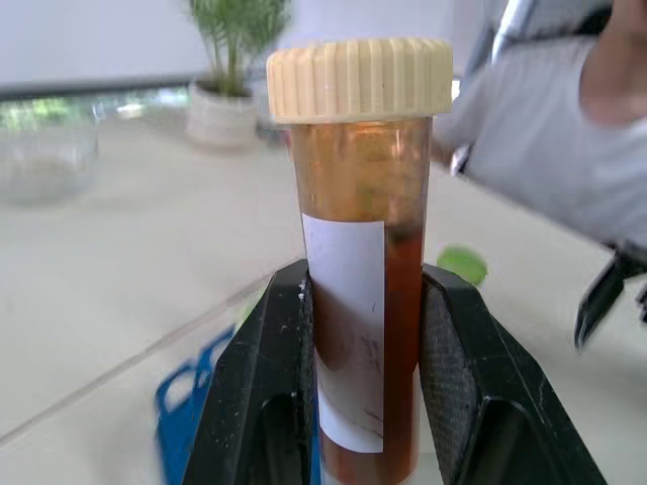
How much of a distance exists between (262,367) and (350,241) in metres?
0.027

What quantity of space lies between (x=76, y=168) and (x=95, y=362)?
0.252m

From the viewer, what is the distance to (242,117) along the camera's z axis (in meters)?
0.561

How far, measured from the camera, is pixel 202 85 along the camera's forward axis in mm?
557

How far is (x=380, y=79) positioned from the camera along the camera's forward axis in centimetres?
6.4

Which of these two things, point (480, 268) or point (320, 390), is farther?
point (480, 268)

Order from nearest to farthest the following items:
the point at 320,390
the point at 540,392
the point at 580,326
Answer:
the point at 540,392, the point at 320,390, the point at 580,326

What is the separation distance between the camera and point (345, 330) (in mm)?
81

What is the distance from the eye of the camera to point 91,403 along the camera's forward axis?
0.852 ft

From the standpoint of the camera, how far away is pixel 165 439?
223 millimetres

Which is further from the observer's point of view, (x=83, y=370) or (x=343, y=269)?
(x=83, y=370)

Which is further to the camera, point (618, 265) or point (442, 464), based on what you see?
point (618, 265)

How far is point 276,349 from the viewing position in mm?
64

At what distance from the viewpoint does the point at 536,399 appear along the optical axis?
5.9 cm

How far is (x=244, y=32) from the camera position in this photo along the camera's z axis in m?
0.500

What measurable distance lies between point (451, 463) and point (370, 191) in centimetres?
4.9

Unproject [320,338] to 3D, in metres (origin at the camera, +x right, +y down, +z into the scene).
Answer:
(-0.001, 0.020, 0.086)

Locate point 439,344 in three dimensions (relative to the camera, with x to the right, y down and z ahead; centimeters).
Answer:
(2.1, 1.9, 7.4)

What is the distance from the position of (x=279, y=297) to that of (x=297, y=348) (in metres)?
0.013

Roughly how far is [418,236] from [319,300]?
0.93 inches

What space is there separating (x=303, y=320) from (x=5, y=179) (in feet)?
1.499

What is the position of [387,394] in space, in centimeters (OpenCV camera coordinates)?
(1.4, 3.2, 8.5)

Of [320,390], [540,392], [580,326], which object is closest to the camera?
[540,392]
